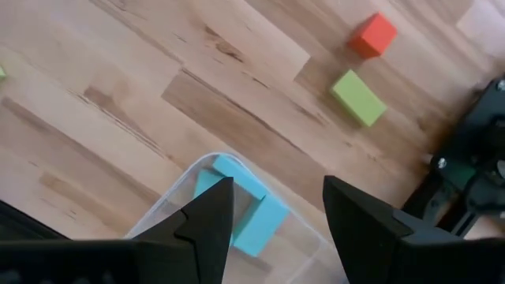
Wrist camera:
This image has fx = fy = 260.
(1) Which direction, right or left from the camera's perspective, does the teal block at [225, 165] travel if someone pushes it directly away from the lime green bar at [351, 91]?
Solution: left
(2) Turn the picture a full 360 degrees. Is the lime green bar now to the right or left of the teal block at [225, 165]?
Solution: right
